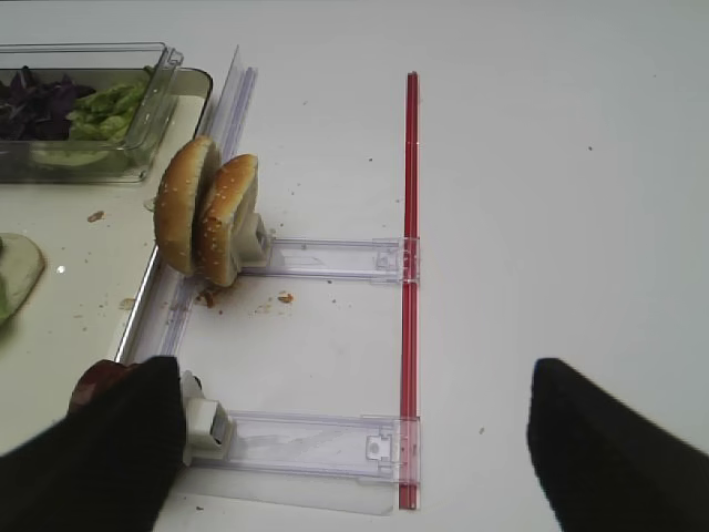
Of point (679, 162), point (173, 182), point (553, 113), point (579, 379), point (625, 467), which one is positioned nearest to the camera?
point (625, 467)

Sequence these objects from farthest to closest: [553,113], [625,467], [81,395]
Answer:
[553,113], [81,395], [625,467]

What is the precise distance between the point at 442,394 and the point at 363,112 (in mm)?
278

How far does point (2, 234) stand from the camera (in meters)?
0.420

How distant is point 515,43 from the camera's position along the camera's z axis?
56.0cm

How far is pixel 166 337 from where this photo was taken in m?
0.374

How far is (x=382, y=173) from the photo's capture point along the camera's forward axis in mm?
459

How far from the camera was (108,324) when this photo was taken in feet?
1.255

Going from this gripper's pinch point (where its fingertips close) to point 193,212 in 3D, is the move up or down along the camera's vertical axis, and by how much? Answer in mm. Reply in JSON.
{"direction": "up", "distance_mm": 55}

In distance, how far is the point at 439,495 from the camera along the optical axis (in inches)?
12.15

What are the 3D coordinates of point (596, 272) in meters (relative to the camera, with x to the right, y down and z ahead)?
(0.173, 0.016, 0.393)

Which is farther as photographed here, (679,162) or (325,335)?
(679,162)

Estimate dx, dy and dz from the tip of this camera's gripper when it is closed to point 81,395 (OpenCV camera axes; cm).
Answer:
(-13.8, 4.0, 15.4)

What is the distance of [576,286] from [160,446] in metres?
0.341

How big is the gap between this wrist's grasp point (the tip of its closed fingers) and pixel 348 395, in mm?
233

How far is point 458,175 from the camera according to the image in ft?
1.491

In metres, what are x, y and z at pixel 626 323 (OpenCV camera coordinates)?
(0.182, 0.050, 0.368)

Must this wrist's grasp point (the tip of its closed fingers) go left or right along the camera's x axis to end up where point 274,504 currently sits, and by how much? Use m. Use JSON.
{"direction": "left", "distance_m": 0.047}

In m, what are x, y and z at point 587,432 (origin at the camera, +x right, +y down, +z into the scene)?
(0.039, 0.031, 0.093)

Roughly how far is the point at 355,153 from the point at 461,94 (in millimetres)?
126

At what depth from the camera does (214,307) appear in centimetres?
38.7

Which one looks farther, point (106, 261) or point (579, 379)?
point (106, 261)

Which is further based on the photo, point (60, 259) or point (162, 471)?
point (60, 259)

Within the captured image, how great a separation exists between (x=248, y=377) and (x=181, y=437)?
243 mm

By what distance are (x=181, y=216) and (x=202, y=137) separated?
0.057 metres

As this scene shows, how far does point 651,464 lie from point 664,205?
0.408m

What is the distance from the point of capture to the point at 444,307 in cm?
38.0
